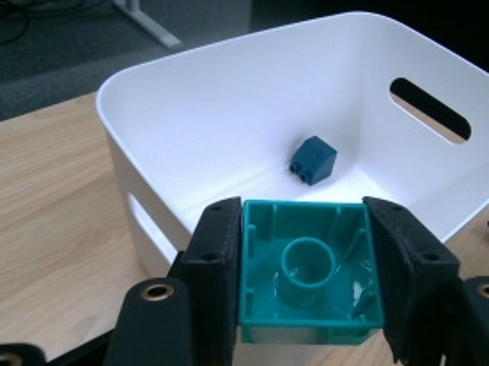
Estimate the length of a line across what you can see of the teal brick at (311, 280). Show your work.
True size: about 3.5 cm
Edge pixels: (310, 343), (314, 202)
Size in pixels = sqrt((314 - 310)^2 + (343 - 202)^2) = 141 px
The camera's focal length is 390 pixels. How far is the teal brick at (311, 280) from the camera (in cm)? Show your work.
Distance from the camera = focal length * true size / size in pixels = 390 * 3.5 / 141 = 9.7 cm
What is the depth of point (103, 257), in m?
0.304
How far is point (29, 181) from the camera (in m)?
0.339
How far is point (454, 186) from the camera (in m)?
0.333
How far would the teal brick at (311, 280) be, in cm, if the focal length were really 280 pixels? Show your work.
Distance from the camera = focal length * true size / size in pixels = 280 * 3.5 / 141 = 7.0 cm
